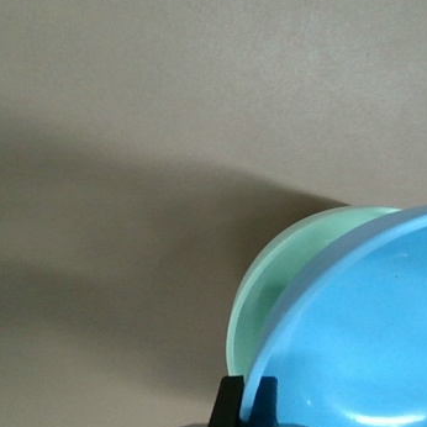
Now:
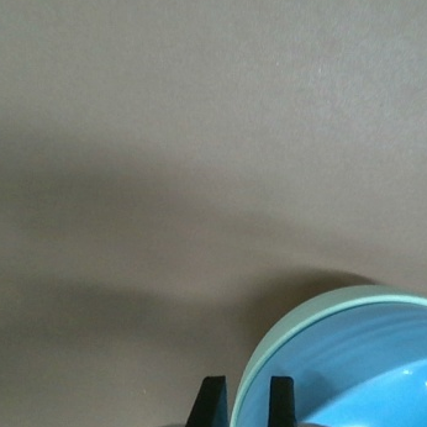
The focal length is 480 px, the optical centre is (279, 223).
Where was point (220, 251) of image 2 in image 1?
[206, 188]
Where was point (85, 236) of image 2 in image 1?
[72, 166]
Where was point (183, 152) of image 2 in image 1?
[175, 87]
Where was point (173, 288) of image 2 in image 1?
[158, 223]
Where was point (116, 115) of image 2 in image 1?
[109, 44]
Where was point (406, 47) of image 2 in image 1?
out of view
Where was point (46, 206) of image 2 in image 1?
[32, 133]
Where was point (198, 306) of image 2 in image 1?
[182, 243]
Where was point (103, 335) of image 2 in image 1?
[85, 268]
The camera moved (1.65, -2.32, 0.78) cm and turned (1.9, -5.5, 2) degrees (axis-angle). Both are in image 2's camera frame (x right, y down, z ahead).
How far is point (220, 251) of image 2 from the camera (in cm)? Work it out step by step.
Match in image 1: (206, 188)
Lens distortion: small
With the camera's turn undone = (206, 188) rotated by (-1.9, 5.5, -2) degrees = (252, 206)
Disparity in y = 206 - 251 = -45 px
Pixels from centre = 206 - 223 = -17 px
Depth = (focal length * move down - pixels from centre * move ahead) / disparity = (480 * (-2.32) - (-17) * 0.78) / (-45) = (-1113.6 - (-13.26)) / (-45) = -1100.34 / (-45) = 24.5 cm
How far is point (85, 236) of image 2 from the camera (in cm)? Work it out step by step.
Match in image 1: (72, 166)
Lens distortion: small
With the camera's turn undone = (72, 166) rotated by (-1.9, 5.5, -2) degrees = (124, 190)
Disparity in y = 190 - 236 = -46 px
Pixels from centre = 190 - 223 = -33 px
Depth = (focal length * move down - pixels from centre * move ahead) / disparity = (480 * (-2.32) - (-33) * 0.78) / (-46) = (-1113.6 - (-25.74)) / (-46) = -1087.86 / (-46) = 23.6 cm
